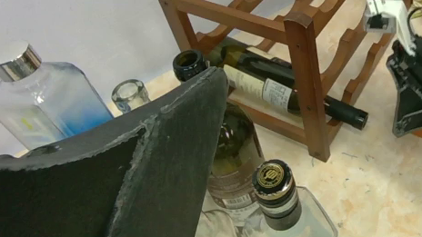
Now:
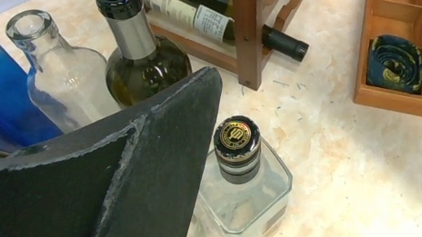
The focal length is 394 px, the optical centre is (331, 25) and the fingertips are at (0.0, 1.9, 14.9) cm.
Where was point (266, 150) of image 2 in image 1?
[307, 197]
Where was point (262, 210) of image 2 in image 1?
out of view
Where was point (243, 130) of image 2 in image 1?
[277, 171]
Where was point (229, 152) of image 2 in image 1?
[264, 190]
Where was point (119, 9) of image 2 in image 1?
[189, 73]
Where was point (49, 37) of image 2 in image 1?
[141, 101]
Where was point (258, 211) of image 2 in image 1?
out of view
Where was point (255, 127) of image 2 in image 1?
[289, 168]
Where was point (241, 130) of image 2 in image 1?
[275, 171]
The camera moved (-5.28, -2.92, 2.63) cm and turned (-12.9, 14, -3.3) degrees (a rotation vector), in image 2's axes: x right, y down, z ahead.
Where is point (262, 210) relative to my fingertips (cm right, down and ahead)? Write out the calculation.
Match in image 1: out of view, so can't triangulate
Depth by eye ≈ 29.9 cm
Right of the camera = (x − centre x) × depth / focal length = (262 − 331) × 29.9 / 394 = -5.2 cm
Down from the camera = (y − centre y) × depth / focal length = (210 − 25) × 29.9 / 394 = 14.0 cm
From the fingertips = (right, down, depth) − fingertips = (-5.2, 14.0, 29.9) − (0.0, 1.9, 14.9) = (-5.2, 12.1, 15.0) cm
Between the fingers? no
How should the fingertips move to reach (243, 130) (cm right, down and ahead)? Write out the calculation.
Match in image 1: (277, 171)
Lens distortion: small
Corrected for the turn = (277, 171) rotated by (12.9, -14, 3.3) degrees = (173, 76)
Shift in x = 173 − 243 = -70 px
Pixels from centre = 173 − 331 = -158 px
Depth = (focal length × move right − pixels from centre × move ahead) / shift = (394 × (-5.28) − (-158) × 2.63) / (-70) = (-2080.32 − (-415.54)) / (-70) = -1664.78 / (-70) = 23.8 cm
Right of the camera = (x − centre x) × depth / focal length = (243 − 331) × 23.8 / 394 = -5.3 cm
Down from the camera = (y − centre y) × depth / focal length = (130 − 25) × 23.8 / 394 = 6.3 cm
From the fingertips = (right, down, depth) − fingertips = (-5.3, 6.3, 23.8) − (0.0, 1.9, 14.9) = (-5.3, 4.4, 8.9) cm
Between the fingers? no
